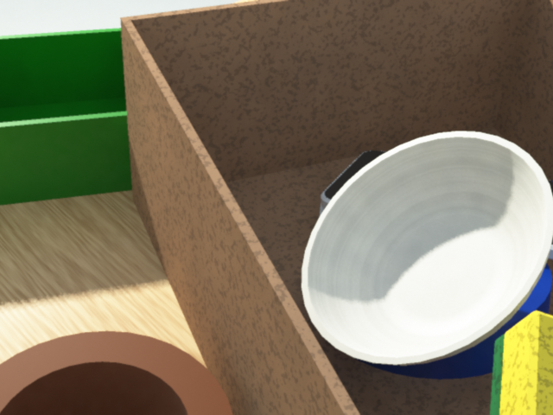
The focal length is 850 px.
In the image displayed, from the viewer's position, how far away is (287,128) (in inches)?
20.41

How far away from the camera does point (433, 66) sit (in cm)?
53.3

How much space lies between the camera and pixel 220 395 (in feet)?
1.13

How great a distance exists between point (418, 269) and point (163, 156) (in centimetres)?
13.2

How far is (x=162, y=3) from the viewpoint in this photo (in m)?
2.33

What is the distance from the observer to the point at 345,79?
20.17 inches

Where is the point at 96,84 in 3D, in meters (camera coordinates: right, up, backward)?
(-0.123, 0.084, -0.583)

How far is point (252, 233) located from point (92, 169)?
0.715 feet

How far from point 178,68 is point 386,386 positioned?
0.659 ft

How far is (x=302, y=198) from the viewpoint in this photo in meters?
0.52

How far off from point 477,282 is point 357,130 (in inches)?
7.82

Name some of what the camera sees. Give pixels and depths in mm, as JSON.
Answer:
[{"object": "bowl", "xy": [429, 248], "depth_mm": 389}, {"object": "bin", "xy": [32, 92], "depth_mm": 575}]

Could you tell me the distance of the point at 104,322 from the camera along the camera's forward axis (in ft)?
1.43

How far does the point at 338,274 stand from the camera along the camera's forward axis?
15.46 inches

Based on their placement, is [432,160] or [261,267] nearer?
[261,267]

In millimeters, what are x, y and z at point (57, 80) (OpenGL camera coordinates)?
(-147, 85, -574)
